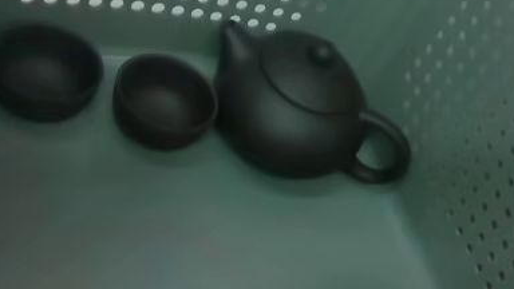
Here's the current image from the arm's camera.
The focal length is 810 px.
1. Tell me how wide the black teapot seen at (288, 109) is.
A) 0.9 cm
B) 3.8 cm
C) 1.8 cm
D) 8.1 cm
D
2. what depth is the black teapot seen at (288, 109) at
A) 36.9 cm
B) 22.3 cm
A
